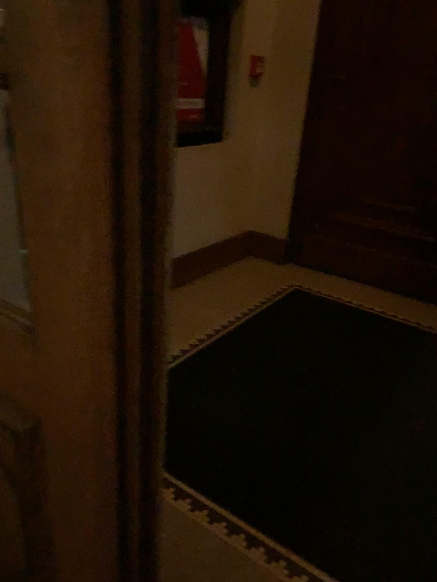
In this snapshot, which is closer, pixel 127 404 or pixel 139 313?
pixel 139 313

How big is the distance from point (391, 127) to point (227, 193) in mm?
1265

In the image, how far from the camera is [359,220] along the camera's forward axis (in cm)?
368

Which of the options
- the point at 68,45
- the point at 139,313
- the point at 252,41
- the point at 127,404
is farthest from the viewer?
the point at 252,41

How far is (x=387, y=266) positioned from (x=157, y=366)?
3331 mm

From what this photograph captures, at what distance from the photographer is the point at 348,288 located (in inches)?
145

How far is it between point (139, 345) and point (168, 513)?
1.31m

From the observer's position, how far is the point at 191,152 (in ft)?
10.7

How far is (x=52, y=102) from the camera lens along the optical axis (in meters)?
0.52

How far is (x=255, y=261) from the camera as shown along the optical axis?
4043 mm

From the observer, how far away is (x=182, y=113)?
317 cm

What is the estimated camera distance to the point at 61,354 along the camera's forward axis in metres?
0.67

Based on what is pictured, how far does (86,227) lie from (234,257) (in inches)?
137

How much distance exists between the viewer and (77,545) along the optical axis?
81 centimetres

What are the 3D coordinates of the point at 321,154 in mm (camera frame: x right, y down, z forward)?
(797, -1005, 3711)

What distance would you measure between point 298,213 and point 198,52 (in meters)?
1.47

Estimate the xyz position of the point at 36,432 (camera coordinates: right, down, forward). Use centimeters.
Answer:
(-30, 24, 80)

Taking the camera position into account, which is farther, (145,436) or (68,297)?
(145,436)

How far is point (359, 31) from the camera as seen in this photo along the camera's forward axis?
10.8 ft

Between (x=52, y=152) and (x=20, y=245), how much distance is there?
6.38 ft

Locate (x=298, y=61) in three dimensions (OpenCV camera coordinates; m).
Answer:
(0.59, -1.65, 3.55)

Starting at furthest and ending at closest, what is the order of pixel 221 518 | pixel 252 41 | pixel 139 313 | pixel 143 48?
pixel 252 41, pixel 221 518, pixel 139 313, pixel 143 48
